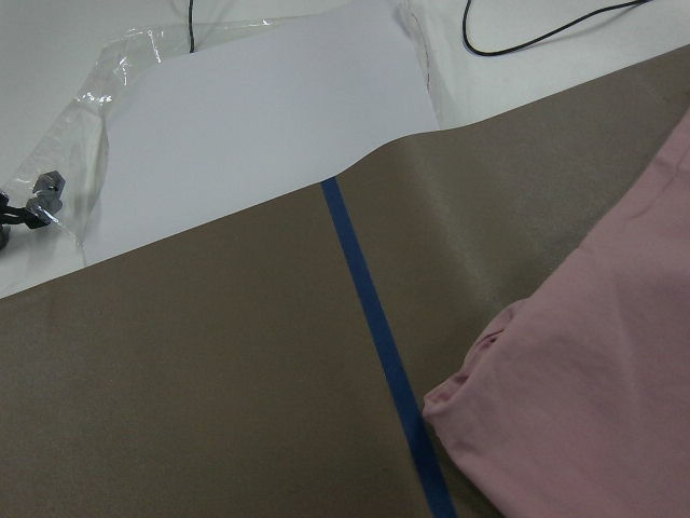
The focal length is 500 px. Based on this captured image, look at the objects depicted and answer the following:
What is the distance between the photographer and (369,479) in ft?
0.748

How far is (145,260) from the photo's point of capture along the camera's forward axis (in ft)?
1.042

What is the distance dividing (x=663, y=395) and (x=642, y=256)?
7.0cm

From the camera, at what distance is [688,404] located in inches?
8.48

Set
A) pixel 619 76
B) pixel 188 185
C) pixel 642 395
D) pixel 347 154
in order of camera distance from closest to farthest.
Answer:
1. pixel 642 395
2. pixel 619 76
3. pixel 347 154
4. pixel 188 185

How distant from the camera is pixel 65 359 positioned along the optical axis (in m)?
0.294

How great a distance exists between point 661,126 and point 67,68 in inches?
25.61

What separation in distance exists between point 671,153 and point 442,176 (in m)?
0.124

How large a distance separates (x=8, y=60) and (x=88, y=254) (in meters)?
0.397

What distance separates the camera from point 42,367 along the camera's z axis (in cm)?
29.5

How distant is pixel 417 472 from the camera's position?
0.225 m

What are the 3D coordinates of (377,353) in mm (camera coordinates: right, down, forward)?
(16, 47, 255)

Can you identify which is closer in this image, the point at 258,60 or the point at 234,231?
the point at 234,231

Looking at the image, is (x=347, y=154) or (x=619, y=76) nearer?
(x=619, y=76)

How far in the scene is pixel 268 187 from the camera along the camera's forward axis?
17.66 inches

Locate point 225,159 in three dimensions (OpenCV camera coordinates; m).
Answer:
(-0.114, -0.098, 0.478)

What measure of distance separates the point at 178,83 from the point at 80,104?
11.8 centimetres

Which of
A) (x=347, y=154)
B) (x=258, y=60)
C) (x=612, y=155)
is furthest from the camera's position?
(x=258, y=60)

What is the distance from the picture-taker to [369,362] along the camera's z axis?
25.4cm

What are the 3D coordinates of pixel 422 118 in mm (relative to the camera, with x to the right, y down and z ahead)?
(67, -126, 438)

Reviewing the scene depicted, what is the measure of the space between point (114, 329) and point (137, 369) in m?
0.033

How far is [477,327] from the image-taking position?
251 mm
